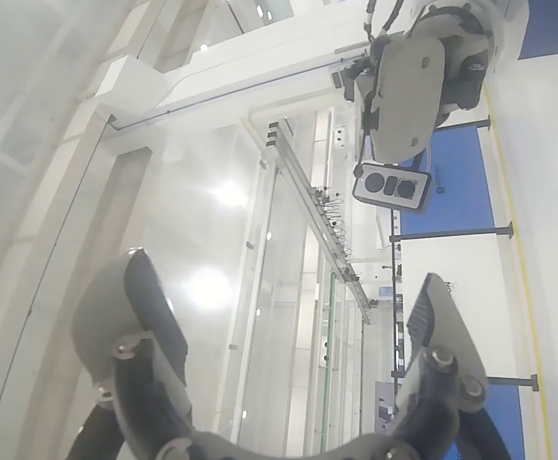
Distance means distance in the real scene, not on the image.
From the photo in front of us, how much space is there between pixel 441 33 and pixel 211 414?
500.3 centimetres

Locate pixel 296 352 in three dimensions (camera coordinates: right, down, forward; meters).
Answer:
(0.364, 2.505, 5.797)

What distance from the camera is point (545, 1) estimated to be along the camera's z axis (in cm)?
51.6

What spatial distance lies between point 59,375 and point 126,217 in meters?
2.625

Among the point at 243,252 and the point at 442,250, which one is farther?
the point at 243,252

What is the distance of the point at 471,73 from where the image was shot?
0.563 ft

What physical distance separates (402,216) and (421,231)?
11.11 inches

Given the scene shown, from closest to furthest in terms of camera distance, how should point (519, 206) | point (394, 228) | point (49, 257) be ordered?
point (519, 206), point (394, 228), point (49, 257)

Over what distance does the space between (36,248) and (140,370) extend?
5.621 meters

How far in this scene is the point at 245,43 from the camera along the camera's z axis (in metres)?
5.118

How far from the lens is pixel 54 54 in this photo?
4.880 m

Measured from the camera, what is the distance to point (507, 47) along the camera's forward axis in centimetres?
25.8

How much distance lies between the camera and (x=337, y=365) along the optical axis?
5.955 meters

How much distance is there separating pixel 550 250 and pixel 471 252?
2.892 feet

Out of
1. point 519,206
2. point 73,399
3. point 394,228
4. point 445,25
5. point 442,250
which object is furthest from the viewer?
point 73,399

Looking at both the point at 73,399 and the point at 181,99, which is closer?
the point at 73,399

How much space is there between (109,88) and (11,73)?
1312 mm

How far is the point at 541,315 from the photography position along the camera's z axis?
2.154 m

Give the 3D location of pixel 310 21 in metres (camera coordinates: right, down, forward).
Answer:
(0.473, -3.111, 4.700)

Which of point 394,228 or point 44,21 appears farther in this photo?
point 44,21

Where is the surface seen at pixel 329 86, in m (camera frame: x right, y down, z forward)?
(0.760, -2.158, 4.692)

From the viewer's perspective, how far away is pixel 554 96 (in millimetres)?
1983

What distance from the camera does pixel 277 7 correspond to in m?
6.612
